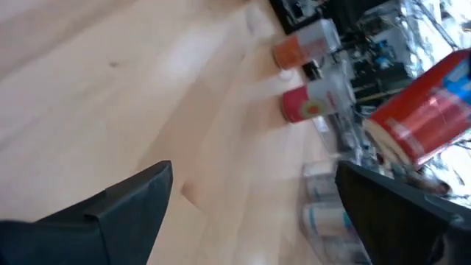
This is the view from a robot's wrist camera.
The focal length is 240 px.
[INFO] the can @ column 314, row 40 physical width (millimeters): 64
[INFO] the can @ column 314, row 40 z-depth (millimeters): 452
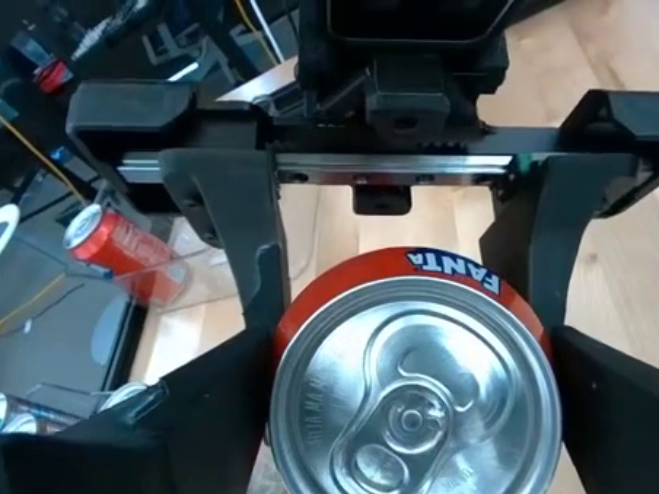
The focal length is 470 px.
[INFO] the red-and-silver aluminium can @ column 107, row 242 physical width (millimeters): 53
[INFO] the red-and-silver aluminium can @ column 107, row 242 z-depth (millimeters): 451
